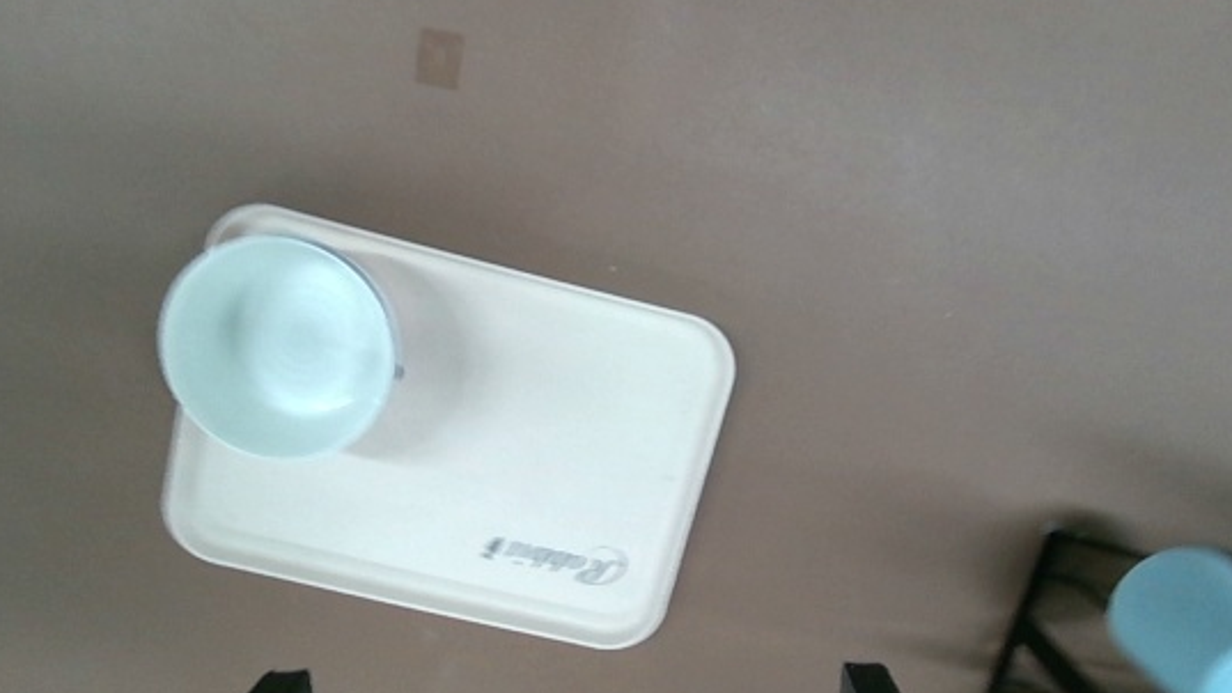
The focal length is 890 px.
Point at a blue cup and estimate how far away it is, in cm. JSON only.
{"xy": [1194, 623], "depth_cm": 44.6}
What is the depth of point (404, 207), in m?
0.50
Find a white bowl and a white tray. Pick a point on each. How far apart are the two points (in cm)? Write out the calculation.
White bowl: at (276, 336), depth ≈ 50.2 cm
White tray: at (521, 492), depth ≈ 54.4 cm
Difference in the image plane ≈ 16.4 cm
Depth difference = 54.4 - 50.2 = 4.2 cm
Distance = √(difference in the image plane² + depth difference²) = √(16.4² + 4.2²) = 16.9 cm
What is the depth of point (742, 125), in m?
0.50
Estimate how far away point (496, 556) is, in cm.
55.2
